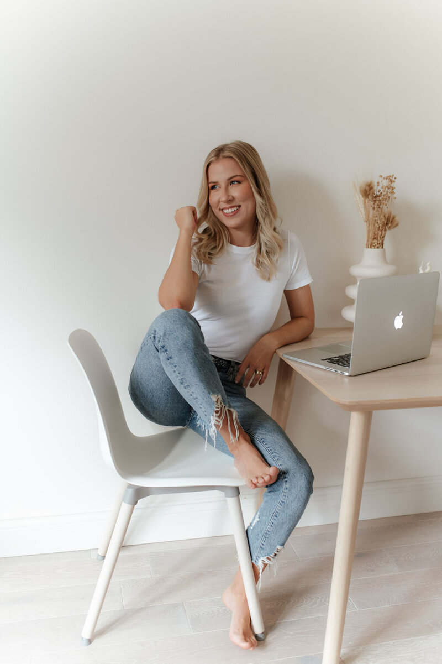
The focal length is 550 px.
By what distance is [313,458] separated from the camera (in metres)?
1.96

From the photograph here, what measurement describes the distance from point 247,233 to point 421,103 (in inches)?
29.5

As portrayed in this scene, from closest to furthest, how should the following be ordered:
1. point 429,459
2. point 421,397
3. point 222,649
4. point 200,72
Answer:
point 421,397 → point 222,649 → point 200,72 → point 429,459

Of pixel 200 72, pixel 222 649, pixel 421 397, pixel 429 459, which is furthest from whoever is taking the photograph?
pixel 429 459

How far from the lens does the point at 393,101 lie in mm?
1797

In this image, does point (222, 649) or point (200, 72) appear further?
point (200, 72)

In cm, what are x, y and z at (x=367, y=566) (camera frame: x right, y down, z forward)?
(46, 74, 174)

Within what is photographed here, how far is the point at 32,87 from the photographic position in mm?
1556

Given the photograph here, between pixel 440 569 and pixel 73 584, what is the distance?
113cm

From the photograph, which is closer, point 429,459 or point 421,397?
point 421,397

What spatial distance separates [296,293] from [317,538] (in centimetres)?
85

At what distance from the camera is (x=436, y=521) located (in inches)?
78.7

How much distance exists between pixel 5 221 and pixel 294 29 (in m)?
1.05

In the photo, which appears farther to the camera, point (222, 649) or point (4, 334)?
point (4, 334)

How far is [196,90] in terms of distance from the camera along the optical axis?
1.65 m

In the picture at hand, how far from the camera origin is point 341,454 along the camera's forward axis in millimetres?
1980

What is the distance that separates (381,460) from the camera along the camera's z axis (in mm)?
2014

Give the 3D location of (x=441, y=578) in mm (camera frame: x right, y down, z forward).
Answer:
(669, 748, 1673)

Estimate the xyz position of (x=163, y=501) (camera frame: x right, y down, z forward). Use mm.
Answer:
(-195, 571, 1859)

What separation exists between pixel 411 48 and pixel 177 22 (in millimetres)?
763

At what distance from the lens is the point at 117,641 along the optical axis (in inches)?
56.1

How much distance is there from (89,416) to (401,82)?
4.86 feet

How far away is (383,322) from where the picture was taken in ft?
4.26
